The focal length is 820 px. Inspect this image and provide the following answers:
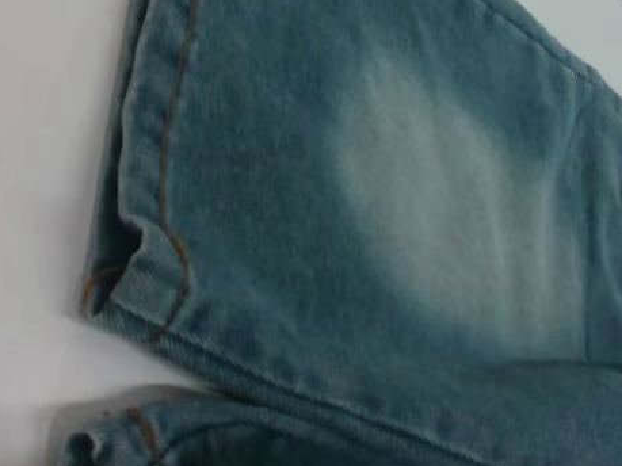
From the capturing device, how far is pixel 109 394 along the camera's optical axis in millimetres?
193

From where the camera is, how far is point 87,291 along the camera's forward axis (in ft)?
0.625

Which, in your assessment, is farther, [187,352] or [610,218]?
[610,218]

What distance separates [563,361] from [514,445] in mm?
92

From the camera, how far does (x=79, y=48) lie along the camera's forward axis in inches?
8.14

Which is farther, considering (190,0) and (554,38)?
(554,38)

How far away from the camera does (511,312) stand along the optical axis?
0.328 metres

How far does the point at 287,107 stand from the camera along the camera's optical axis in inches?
9.93

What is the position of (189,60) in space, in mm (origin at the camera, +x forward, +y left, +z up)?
(224, 33, 47)

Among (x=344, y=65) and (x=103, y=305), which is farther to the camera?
(x=344, y=65)

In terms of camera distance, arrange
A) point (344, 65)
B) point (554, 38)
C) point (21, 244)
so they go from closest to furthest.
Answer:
1. point (21, 244)
2. point (344, 65)
3. point (554, 38)

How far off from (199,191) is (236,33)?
5.4 cm

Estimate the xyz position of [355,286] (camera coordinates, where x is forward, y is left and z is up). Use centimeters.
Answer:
(25.9, -1.4, -1.7)

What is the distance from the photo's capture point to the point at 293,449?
0.731 feet

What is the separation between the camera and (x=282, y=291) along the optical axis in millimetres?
235

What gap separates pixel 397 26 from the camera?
1.014 feet

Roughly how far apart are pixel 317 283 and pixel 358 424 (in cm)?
4.4

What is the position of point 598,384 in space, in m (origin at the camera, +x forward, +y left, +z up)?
(0.317, -0.108, -0.057)

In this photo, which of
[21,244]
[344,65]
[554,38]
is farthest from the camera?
[554,38]

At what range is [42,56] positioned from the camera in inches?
7.81

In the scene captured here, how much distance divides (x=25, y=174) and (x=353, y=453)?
11.3 centimetres

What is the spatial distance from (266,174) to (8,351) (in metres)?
0.091

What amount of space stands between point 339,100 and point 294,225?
5.3 centimetres
